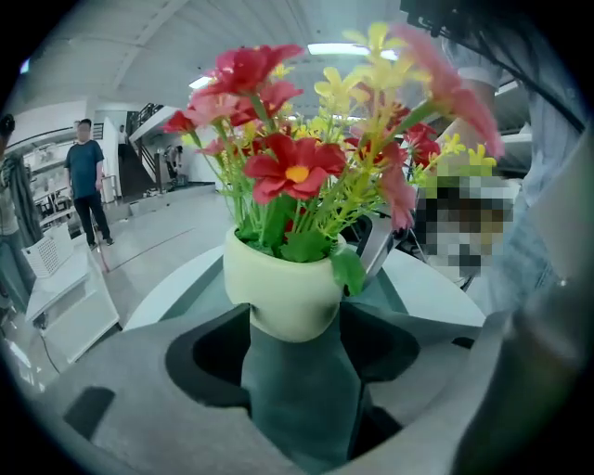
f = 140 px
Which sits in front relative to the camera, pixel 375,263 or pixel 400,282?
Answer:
pixel 375,263
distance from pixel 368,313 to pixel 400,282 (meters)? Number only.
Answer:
0.183
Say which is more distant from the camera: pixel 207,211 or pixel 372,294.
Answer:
pixel 207,211
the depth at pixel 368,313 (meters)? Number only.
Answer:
0.063
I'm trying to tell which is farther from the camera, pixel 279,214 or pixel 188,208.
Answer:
pixel 188,208
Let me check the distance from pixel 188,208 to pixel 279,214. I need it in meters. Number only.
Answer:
3.483
